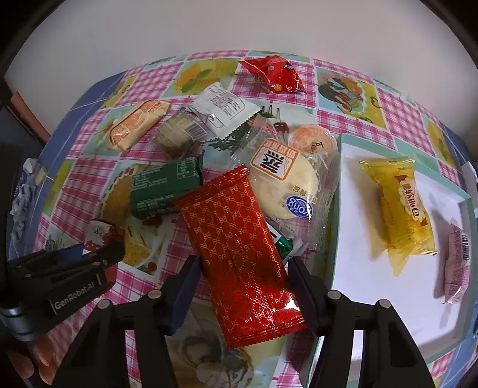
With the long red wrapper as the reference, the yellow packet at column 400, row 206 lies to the right in the picture.
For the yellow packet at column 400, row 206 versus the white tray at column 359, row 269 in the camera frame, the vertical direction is up.
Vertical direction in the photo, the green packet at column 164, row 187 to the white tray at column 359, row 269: down.
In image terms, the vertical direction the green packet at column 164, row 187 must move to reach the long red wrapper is down.
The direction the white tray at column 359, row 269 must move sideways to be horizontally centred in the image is left.
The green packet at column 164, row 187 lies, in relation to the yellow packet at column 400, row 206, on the left side of it in the image.
